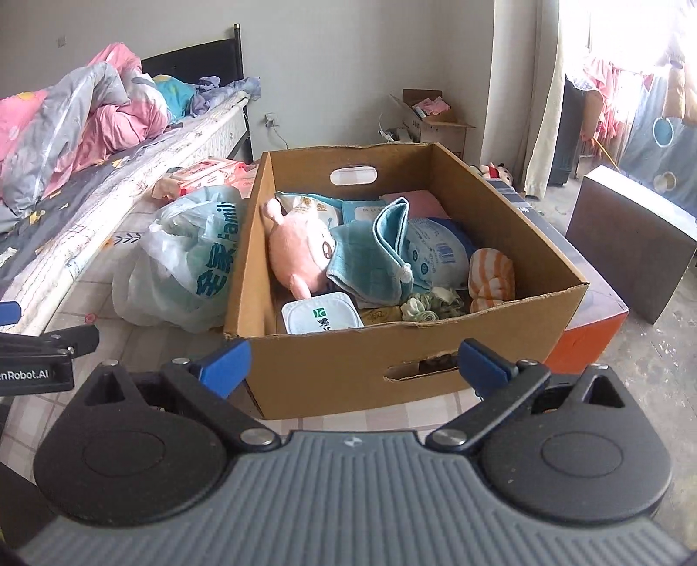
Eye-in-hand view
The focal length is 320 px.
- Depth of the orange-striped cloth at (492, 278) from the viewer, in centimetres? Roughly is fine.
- Roughly 32 cm.
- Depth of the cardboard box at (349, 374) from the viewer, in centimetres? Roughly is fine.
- Roughly 23 cm.
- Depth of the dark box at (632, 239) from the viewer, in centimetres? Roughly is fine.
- Roughly 84 cm.
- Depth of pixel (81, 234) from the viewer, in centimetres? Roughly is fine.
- Roughly 43 cm.
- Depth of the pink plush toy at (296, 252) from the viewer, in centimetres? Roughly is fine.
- Roughly 34 cm.
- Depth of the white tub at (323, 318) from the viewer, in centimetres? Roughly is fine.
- Roughly 28 cm.
